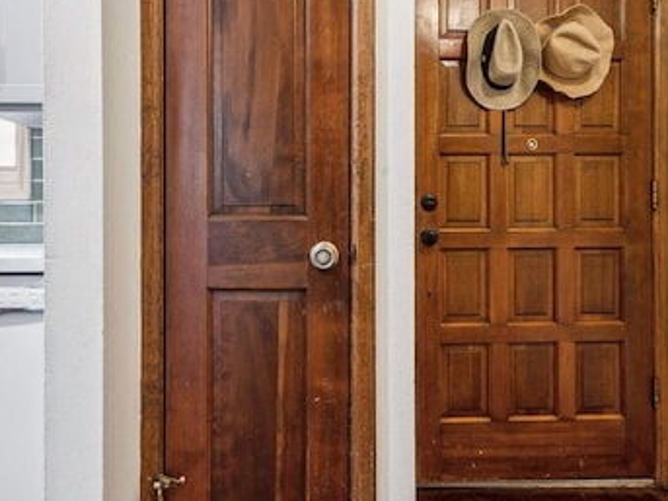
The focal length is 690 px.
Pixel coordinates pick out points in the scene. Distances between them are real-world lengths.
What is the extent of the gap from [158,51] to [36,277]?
700 millimetres

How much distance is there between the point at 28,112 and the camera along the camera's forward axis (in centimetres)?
215

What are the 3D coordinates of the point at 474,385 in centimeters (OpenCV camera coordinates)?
(56, 53, 277)

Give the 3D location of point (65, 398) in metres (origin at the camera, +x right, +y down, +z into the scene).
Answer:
(-0.56, 0.30, 1.46)

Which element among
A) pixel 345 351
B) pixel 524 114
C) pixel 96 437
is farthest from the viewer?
pixel 524 114

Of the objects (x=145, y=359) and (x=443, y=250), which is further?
(x=443, y=250)

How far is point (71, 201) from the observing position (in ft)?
4.71

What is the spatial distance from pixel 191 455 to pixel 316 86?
3.18 ft

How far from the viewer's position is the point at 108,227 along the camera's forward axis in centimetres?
149

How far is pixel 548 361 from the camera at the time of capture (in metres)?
2.77

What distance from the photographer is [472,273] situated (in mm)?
2743

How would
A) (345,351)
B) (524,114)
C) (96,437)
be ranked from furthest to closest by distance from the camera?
1. (524,114)
2. (345,351)
3. (96,437)

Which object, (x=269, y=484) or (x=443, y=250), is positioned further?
(x=443, y=250)

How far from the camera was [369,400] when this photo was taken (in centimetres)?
172

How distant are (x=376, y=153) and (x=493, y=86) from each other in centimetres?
113

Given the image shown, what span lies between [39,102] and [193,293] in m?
0.85

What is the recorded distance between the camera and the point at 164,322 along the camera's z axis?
1745 millimetres

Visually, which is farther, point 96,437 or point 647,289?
point 647,289

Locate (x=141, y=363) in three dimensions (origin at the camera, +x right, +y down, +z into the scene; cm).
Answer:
(-47, 27, 172)

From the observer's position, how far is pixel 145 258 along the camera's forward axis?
171 cm

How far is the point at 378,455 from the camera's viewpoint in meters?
1.73

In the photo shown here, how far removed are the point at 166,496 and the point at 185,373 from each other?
31 cm

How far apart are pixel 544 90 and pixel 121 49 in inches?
68.3
